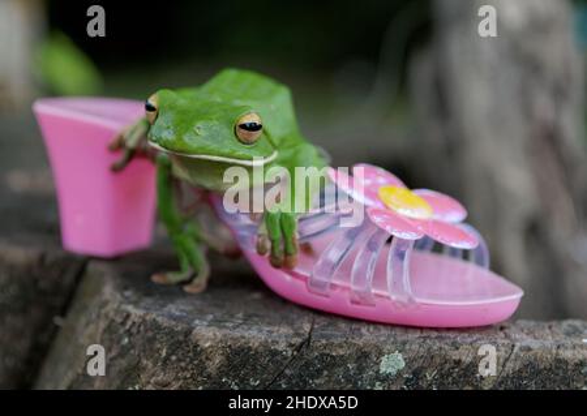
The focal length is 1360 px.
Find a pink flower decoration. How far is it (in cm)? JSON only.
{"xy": [406, 206], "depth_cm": 42.6}
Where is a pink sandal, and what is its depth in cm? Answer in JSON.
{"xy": [339, 258], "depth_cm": 42.3}
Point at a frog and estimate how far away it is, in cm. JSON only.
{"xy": [214, 149], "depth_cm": 40.8}
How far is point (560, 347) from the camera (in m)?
0.410
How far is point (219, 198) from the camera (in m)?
0.445
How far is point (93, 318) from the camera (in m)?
0.441
